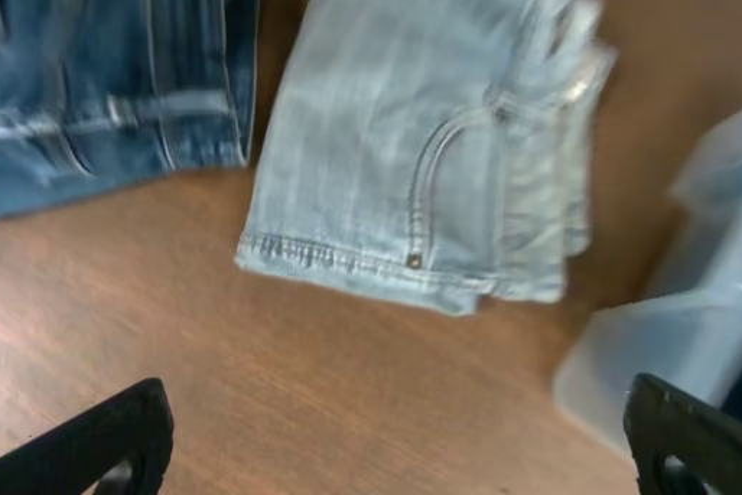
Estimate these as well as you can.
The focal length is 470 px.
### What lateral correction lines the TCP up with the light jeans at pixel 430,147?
Roughly 1.7 centimetres right for the light jeans at pixel 430,147.

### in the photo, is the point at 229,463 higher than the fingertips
No.

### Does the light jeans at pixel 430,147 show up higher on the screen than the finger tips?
Yes.

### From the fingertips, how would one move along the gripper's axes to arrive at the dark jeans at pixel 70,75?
Go 17.3 centimetres left, 4.1 centimetres up and 18.2 centimetres forward.

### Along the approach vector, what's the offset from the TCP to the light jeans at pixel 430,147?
Still 20.2 centimetres.

